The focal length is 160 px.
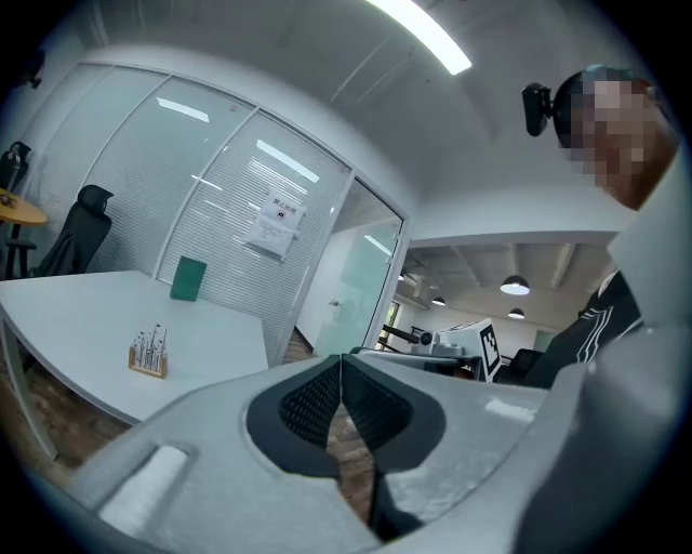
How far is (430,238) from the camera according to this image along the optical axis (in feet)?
6.32

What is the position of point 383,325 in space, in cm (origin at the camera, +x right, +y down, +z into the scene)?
(47.9, 61.4, 191.1)

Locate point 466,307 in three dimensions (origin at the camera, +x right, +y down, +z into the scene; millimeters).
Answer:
(3811, 1028, 4338)

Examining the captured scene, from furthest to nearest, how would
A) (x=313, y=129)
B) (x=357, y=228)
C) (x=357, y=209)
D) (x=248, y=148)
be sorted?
(x=357, y=228) → (x=357, y=209) → (x=313, y=129) → (x=248, y=148)

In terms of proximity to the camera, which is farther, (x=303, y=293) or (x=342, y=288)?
(x=342, y=288)

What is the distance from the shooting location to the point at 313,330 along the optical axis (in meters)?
2.68

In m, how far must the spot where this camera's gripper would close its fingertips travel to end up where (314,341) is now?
2.73

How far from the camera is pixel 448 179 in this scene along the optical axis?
201.0 cm

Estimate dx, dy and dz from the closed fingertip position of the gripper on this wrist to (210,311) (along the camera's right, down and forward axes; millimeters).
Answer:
(-818, 167, 708)

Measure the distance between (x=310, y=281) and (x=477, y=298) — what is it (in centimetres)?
517.7

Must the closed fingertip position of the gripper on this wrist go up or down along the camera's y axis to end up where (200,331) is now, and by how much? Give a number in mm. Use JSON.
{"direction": "down", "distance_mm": 197}

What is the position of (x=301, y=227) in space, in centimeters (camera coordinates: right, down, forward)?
(-36.6, -40.3, 134.2)

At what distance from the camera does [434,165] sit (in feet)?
6.84

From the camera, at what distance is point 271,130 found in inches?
44.10

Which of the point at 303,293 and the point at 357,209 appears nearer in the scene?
the point at 303,293

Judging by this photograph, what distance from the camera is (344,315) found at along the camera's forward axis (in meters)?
2.26

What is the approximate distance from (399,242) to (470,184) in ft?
4.32

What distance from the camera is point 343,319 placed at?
88.47 inches

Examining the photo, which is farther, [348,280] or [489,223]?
[348,280]

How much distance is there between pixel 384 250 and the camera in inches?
83.97

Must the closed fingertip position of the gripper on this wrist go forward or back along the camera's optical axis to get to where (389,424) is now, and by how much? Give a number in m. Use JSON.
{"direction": "back", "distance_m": 0.051}

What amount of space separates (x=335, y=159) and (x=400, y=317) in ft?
15.68

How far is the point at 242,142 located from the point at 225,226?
0.76 metres

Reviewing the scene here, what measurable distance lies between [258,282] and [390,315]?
4.50m

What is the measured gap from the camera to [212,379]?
0.36 meters

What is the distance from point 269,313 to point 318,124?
74.86 inches

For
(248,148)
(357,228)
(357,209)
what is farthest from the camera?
(357,228)
